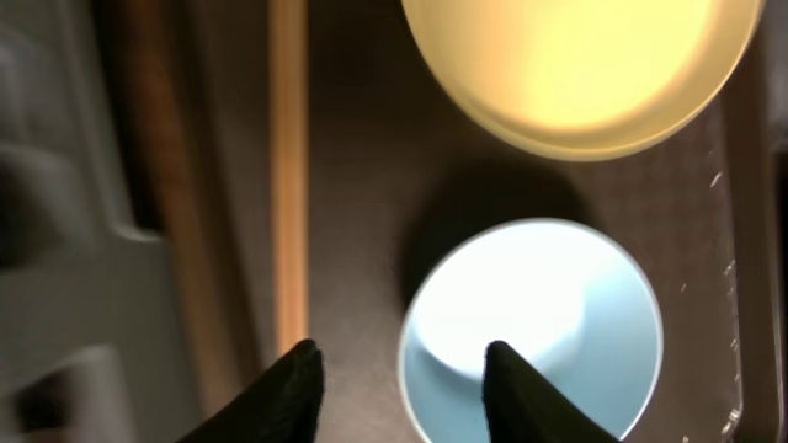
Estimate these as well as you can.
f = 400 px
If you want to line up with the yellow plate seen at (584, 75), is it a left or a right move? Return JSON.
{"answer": "right"}
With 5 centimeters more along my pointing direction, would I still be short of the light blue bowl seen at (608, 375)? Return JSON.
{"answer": true}
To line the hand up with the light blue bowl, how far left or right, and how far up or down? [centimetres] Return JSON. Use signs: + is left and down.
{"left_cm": -11.0, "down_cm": 8.9}
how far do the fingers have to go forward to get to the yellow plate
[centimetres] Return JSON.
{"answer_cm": 15.1}
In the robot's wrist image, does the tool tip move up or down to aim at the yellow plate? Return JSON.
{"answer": "up"}
